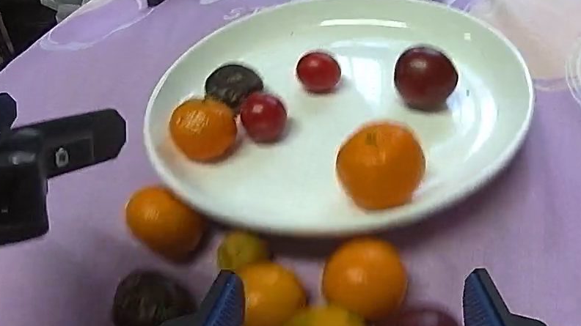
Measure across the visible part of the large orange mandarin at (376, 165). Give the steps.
Real span: about 4.6 cm
Edges: (336, 165), (425, 165)
Span in the image = 425 - 336 = 89 px
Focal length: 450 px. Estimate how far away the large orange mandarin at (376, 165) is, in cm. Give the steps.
Depth = focal length * real span / span in the image = 450 * 4.6 / 89 = 23.3 cm
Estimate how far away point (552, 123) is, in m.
0.283
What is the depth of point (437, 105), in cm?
30.0
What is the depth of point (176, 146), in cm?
26.5
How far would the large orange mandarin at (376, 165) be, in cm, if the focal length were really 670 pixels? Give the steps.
Depth = focal length * real span / span in the image = 670 * 4.6 / 89 = 34.6 cm
